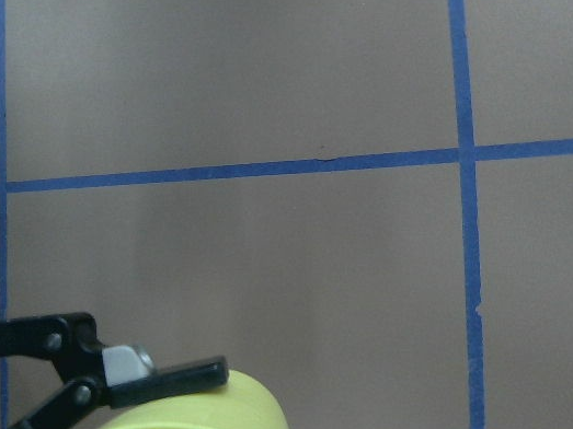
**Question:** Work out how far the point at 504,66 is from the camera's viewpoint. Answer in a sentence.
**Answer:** From the lens, the point at 504,66 is about 33.8 centimeters away.

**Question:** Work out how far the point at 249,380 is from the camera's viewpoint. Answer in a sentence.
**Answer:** From the lens, the point at 249,380 is about 20.0 centimeters away.

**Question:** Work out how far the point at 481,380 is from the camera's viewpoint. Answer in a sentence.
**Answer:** From the lens, the point at 481,380 is about 33.6 centimeters away.

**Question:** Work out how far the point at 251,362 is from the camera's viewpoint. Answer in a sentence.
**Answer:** From the lens, the point at 251,362 is about 38.2 centimeters away.

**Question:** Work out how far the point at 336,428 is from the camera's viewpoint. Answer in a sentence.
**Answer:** From the lens, the point at 336,428 is about 36.2 centimeters away.

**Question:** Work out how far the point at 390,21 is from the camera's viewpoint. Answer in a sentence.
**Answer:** From the lens, the point at 390,21 is about 35.9 centimeters away.

